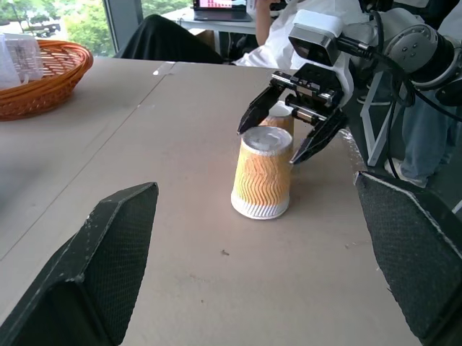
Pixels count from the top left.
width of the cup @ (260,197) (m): 0.057
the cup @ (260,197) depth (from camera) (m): 0.302
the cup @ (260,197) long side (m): 0.102
